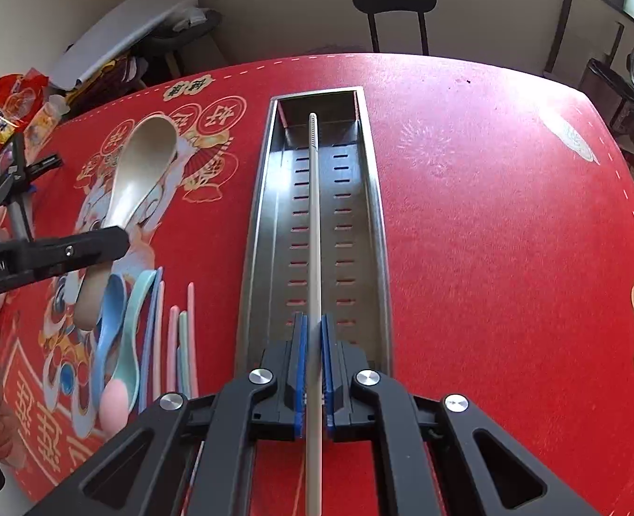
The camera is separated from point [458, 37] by 786 mm.
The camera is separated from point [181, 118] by 356 mm.
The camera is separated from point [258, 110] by 329 mm.
